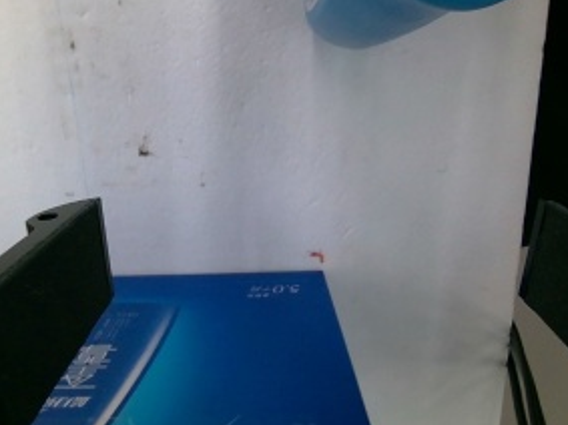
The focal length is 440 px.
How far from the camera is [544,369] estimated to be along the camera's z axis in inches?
46.38

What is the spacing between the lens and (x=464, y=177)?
294 millimetres

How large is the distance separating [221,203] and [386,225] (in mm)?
113

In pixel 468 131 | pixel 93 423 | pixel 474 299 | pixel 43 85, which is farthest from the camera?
pixel 474 299

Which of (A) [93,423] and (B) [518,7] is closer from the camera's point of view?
(A) [93,423]

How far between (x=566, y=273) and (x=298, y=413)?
119 mm

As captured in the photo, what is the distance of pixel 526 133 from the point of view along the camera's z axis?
289 mm

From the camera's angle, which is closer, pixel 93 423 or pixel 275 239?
pixel 93 423

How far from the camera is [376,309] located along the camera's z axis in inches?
12.47

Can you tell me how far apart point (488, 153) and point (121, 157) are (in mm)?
241

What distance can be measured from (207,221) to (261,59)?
11.0 cm

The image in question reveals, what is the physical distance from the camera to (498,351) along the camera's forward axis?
33.4cm

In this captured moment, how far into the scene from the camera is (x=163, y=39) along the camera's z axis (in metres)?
0.260

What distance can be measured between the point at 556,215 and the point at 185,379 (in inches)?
6.28

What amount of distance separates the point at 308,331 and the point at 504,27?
22.1cm

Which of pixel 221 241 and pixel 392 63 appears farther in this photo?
pixel 221 241

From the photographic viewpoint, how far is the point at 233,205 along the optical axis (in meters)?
0.290

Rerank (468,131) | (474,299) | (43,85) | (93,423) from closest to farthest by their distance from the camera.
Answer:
(93,423) < (43,85) < (468,131) < (474,299)

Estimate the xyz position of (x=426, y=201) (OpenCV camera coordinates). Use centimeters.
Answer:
(9.6, -0.8, 29.7)

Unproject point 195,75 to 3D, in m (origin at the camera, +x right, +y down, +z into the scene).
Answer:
(-0.055, -0.085, 0.267)

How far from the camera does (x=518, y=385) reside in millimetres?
331

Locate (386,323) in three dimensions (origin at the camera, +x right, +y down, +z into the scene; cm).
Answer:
(7.4, 8.1, 32.1)

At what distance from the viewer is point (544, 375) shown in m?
1.185
